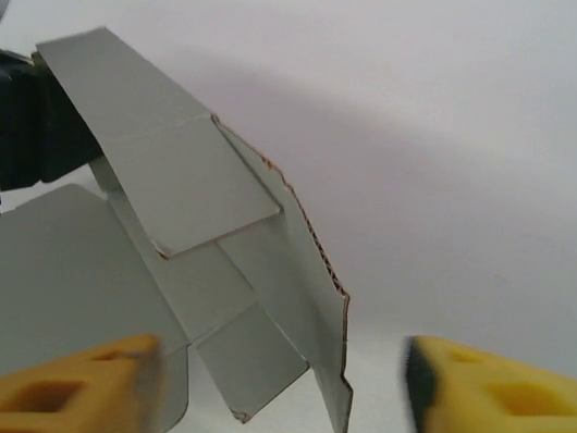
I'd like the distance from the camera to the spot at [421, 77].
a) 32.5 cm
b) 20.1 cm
a)
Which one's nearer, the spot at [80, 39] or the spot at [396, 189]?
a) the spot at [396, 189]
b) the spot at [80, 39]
b)
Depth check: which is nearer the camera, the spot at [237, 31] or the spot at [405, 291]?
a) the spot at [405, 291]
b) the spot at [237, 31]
a)
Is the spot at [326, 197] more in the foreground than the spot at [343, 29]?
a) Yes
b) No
a)
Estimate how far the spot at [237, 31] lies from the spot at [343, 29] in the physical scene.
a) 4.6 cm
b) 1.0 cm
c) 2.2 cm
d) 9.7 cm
d)
